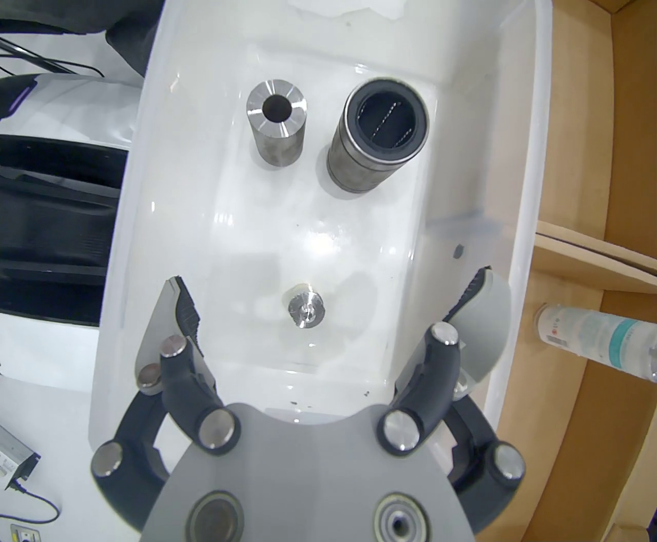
distance from camera to the sleeve seen at <276, 115> - 0.16 meters
the point at <79, 431> to the bearing seen at <379, 134> depth separation - 0.29 meters
the point at <368, 391> depth - 0.22 meters
d(the bearing seen at <379, 134>, the sleeve seen at <276, 115>) - 0.07 meters
camera-to-point at <126, 376> distance - 0.11 meters
the point at <577, 215> z-depth - 0.23 meters
